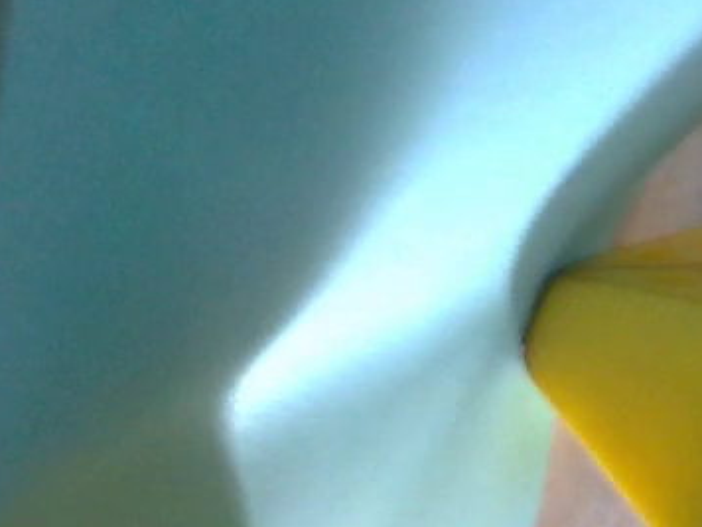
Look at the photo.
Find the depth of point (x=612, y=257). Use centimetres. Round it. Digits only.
12
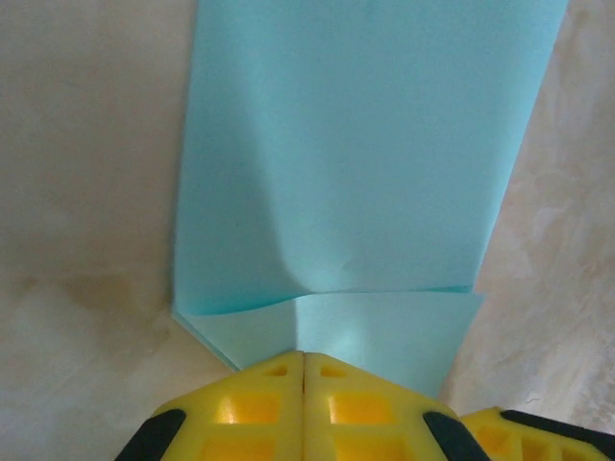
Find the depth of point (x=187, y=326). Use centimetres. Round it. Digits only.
8
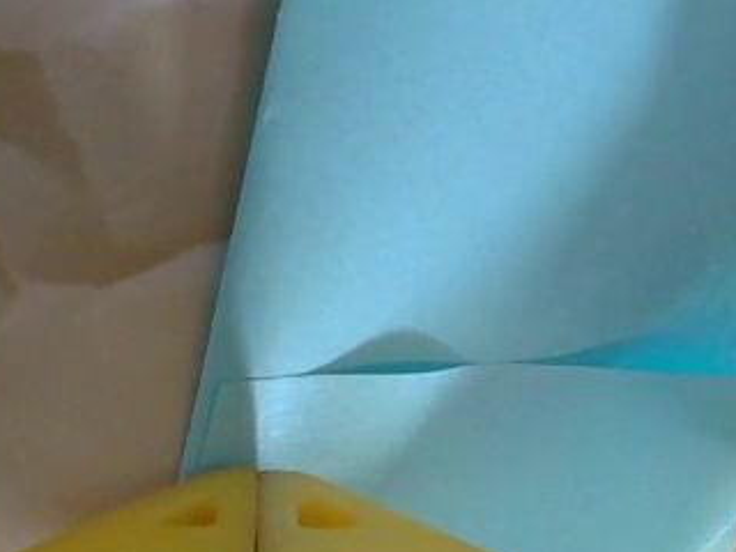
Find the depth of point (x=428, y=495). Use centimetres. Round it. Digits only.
11
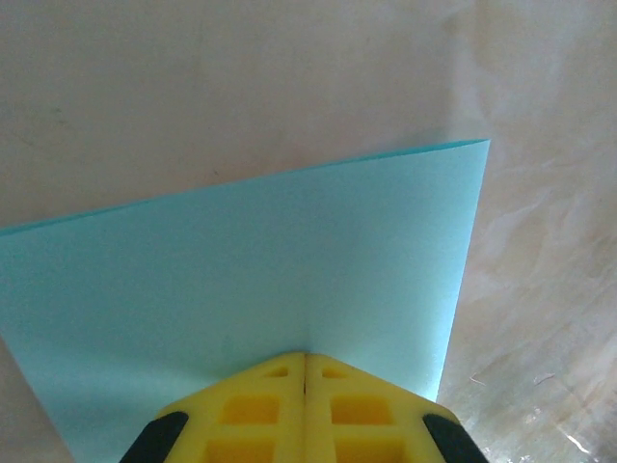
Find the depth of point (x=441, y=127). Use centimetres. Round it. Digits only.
8
